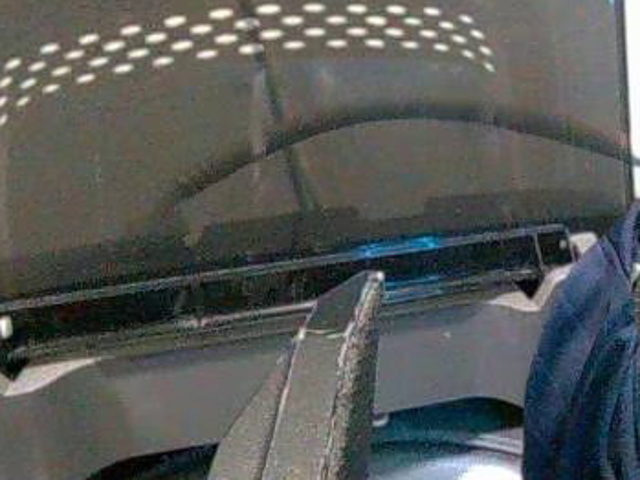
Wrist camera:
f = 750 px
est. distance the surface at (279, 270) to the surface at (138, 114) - 115 millimetres
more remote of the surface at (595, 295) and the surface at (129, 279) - the surface at (129, 279)
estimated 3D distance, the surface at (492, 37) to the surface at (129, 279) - 249 millimetres
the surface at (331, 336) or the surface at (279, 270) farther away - the surface at (279, 270)
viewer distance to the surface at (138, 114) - 415 millimetres
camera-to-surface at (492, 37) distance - 411 millimetres
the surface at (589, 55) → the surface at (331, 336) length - 379 millimetres
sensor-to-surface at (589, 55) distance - 414 millimetres
